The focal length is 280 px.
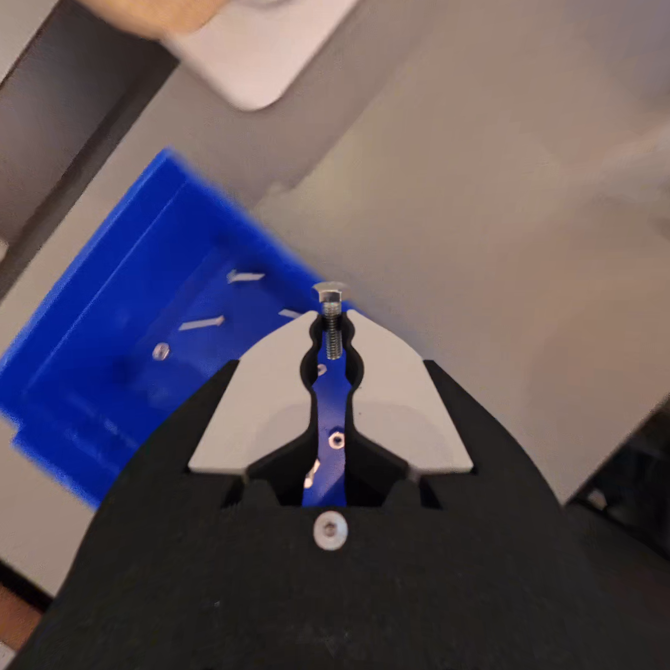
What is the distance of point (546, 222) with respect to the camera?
0.27 meters

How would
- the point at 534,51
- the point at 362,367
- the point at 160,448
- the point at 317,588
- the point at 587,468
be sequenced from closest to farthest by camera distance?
the point at 317,588 < the point at 160,448 < the point at 362,367 < the point at 534,51 < the point at 587,468

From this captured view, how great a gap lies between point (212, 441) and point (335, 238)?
0.24 m

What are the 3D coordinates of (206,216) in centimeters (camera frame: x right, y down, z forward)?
(-10.7, -9.8, 23.4)

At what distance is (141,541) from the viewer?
0.05 meters

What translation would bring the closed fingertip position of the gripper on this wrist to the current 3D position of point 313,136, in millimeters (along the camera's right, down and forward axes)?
(-19, -180, 125)

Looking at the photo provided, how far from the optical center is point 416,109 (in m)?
0.27

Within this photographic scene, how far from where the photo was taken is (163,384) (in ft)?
0.93

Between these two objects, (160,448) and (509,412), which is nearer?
(160,448)

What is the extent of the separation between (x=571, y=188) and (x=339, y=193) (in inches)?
8.75

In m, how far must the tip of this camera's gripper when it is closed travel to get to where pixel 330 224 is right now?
0.16

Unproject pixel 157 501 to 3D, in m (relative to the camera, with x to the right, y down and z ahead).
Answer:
(-0.036, 0.034, 0.056)

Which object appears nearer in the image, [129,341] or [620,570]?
[129,341]

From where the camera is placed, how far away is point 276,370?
0.09 metres

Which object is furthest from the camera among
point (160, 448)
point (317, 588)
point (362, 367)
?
point (362, 367)

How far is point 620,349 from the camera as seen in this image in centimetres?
28.0

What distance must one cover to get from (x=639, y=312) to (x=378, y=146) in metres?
0.30

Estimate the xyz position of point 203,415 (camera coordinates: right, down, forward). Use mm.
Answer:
(-35, 21, 75)

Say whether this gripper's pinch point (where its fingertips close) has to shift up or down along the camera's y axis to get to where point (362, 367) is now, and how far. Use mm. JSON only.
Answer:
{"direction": "down", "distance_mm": 20}

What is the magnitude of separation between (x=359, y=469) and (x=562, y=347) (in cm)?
30.4

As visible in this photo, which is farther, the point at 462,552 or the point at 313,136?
the point at 313,136

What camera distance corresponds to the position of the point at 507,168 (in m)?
0.27

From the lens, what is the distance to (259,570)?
4.4 centimetres

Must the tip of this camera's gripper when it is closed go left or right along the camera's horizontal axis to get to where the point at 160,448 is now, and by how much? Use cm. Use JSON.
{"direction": "left", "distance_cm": 4.0}

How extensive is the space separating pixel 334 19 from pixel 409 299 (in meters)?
0.26

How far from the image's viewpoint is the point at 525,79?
26.2 centimetres

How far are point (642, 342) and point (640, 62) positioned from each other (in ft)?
0.85
